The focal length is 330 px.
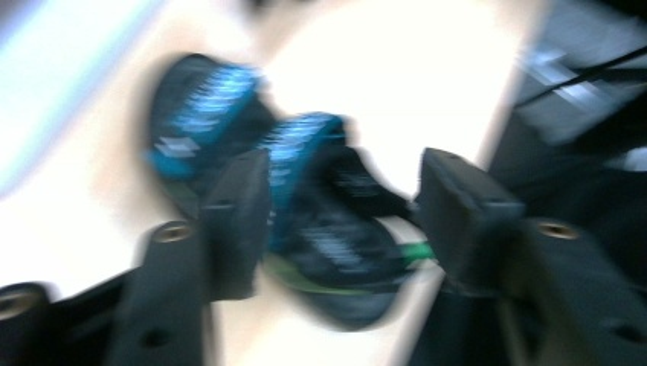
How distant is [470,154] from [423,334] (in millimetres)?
130

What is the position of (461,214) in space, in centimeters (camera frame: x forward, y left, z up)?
(7.8, -3.3, -0.8)

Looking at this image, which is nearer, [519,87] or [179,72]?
[179,72]

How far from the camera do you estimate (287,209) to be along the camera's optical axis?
181mm

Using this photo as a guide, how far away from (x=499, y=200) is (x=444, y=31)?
0.233 meters

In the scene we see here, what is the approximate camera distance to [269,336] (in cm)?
19.4

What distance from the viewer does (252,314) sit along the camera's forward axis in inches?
7.67

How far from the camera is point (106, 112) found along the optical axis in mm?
204

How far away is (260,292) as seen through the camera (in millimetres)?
198

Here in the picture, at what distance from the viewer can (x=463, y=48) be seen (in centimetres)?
26.2

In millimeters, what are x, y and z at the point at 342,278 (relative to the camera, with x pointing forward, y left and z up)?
(184, -11, -53)

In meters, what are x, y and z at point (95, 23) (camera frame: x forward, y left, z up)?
(0.211, 0.146, 0.102)

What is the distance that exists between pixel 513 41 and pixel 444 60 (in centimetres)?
6.9

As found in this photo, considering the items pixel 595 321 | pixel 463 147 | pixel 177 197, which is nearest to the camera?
pixel 595 321

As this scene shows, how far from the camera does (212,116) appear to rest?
0.189 metres

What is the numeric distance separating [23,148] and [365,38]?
22.9 centimetres

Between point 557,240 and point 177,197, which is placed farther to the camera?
point 177,197

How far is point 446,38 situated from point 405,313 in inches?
8.24

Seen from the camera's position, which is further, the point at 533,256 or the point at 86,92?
the point at 86,92

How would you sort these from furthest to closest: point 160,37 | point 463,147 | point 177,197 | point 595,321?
point 463,147, point 160,37, point 177,197, point 595,321

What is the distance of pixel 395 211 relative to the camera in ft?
0.654

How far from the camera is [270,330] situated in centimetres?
19.5

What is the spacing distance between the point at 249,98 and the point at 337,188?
75 mm
